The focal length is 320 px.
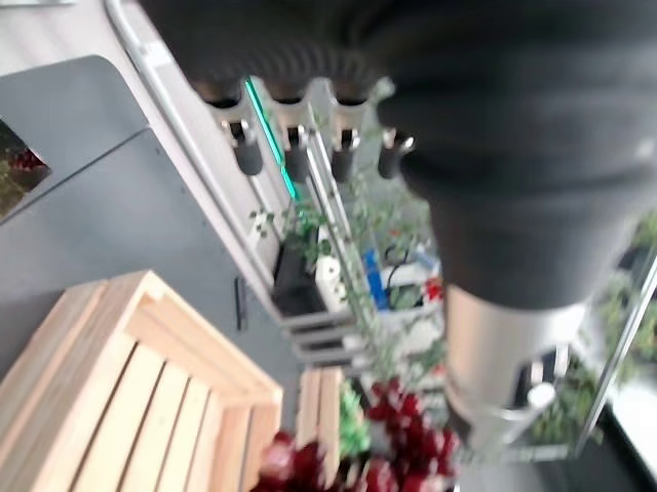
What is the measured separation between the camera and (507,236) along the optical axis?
0.068 m

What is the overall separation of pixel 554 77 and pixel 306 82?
0.260 ft

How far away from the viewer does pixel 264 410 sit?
0.617 m

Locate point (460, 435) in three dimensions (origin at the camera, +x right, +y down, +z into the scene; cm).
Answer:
(5.1, 7.0, 13.2)

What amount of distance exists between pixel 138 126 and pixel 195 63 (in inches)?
25.35

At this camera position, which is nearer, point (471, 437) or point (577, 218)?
point (577, 218)

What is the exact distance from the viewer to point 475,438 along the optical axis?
0.415ft

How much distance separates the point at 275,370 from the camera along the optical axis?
911mm

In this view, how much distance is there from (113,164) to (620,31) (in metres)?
0.647

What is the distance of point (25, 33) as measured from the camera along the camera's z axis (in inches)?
33.07

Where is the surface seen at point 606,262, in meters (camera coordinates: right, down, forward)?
(0.059, 0.000, 0.071)

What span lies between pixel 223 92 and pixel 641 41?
0.319 feet

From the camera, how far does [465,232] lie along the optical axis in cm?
7.3

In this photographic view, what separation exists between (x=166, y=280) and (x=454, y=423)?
57.2 centimetres

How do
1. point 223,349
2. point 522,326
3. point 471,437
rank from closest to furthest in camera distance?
point 522,326, point 471,437, point 223,349

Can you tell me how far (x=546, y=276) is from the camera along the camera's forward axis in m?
0.072

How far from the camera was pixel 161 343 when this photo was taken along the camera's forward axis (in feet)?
1.569

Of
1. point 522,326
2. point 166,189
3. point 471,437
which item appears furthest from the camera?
point 166,189

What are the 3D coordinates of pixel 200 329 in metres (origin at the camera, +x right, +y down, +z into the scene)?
(-0.185, 0.090, 0.441)

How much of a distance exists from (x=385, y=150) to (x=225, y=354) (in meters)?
0.432

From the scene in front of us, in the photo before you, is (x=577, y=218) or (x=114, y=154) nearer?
(x=577, y=218)

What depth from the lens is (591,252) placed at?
0.067 meters

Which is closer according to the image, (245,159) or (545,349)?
(545,349)
